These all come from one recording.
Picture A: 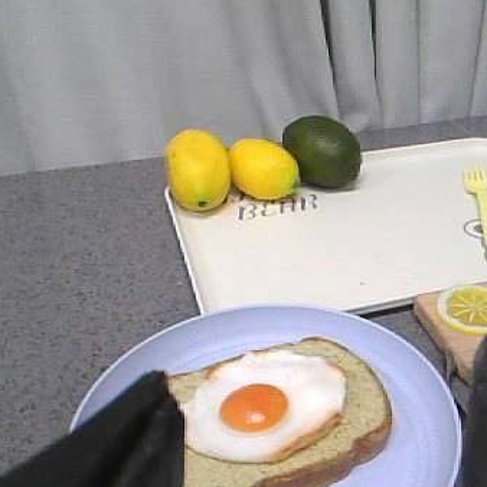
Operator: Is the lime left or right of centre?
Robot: Right
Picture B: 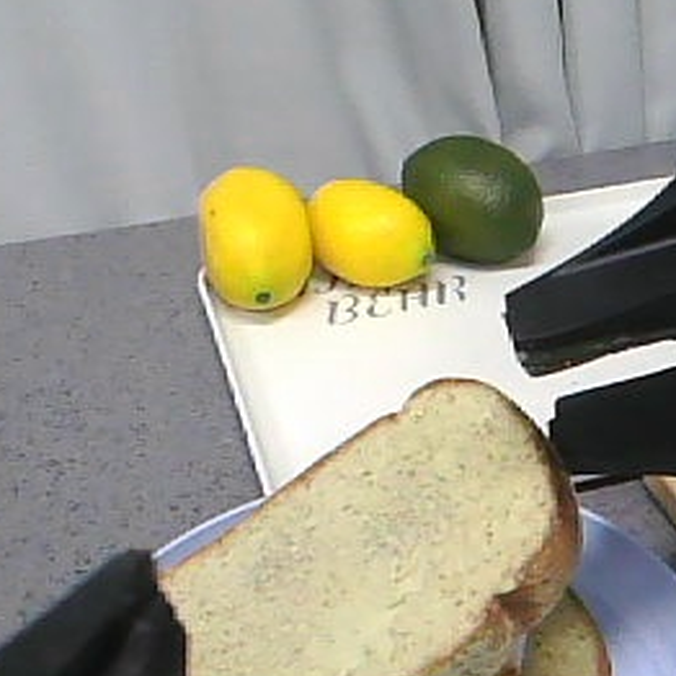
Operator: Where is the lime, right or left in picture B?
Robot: Right
